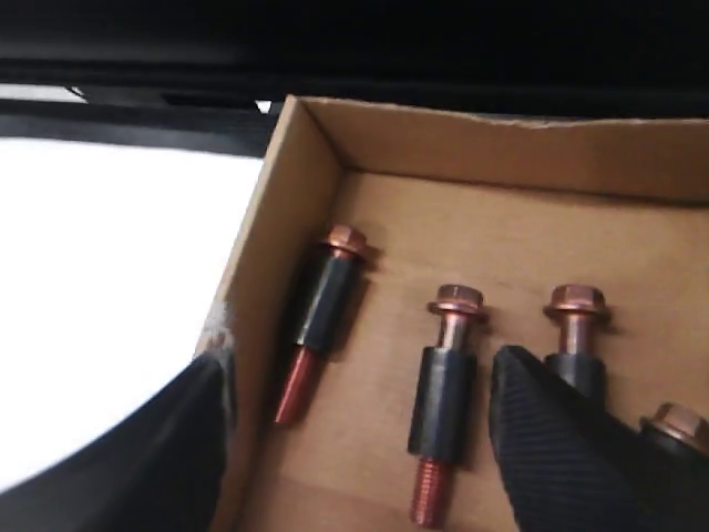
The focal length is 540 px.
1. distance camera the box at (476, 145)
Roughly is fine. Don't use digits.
nineteen centimetres
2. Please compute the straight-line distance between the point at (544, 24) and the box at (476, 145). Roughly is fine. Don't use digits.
six centimetres
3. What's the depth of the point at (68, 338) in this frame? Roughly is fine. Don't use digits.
twenty-three centimetres
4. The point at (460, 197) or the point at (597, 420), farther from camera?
the point at (460, 197)
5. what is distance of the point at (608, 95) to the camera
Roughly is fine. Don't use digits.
twenty-two centimetres
